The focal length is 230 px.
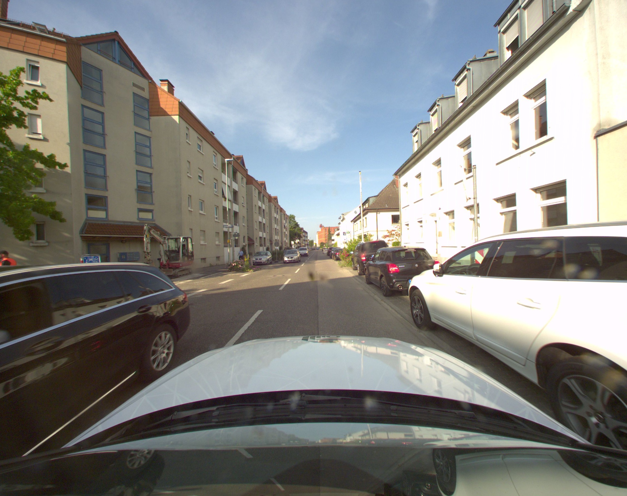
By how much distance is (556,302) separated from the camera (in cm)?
180

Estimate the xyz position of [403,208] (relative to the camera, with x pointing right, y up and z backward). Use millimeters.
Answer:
(7377, 3260, -20169)

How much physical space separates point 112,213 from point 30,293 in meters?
18.4

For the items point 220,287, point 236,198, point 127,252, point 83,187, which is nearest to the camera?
point 220,287

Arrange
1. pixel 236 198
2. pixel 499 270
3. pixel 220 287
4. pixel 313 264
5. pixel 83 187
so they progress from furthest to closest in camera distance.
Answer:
pixel 236 198, pixel 313 264, pixel 83 187, pixel 220 287, pixel 499 270

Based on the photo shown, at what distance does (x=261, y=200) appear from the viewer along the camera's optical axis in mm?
44376

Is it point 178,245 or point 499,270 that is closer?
point 499,270

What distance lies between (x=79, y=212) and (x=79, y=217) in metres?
0.31

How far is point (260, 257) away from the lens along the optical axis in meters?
22.9

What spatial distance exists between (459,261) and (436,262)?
527mm

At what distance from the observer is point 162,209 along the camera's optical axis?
18.1 metres

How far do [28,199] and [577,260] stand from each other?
17174 mm

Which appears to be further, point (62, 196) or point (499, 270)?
point (62, 196)

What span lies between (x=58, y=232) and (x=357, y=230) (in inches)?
1590

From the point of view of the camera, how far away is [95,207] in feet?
50.1

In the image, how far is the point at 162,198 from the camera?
18079mm

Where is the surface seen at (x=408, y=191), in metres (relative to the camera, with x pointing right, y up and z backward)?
(7.35, 4.35, -18.95)

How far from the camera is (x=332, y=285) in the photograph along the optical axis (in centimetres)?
954

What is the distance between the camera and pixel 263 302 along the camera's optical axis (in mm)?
6606

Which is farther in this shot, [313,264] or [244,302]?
[313,264]

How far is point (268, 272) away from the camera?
15427 millimetres

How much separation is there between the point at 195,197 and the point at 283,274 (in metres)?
12.3

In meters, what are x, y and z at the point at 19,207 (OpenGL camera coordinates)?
(-11.75, 1.53, -9.25)
